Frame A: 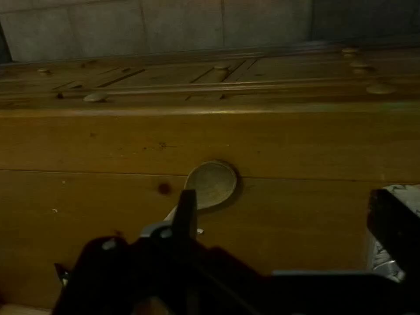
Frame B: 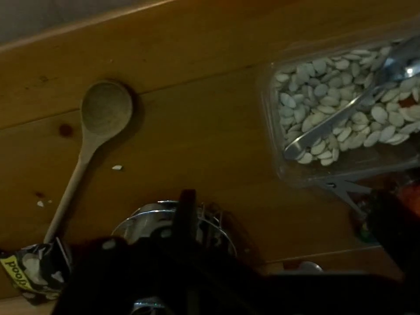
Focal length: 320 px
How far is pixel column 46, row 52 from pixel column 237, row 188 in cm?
26.6 cm
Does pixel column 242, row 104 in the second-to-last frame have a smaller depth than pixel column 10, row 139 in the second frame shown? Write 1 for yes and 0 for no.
1
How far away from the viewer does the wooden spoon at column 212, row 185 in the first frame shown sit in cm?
39.2 cm
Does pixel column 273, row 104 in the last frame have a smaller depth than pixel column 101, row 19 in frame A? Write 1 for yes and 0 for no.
1
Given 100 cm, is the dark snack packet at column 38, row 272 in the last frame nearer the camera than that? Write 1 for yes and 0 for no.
1
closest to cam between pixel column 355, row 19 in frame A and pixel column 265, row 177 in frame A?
pixel column 265, row 177 in frame A
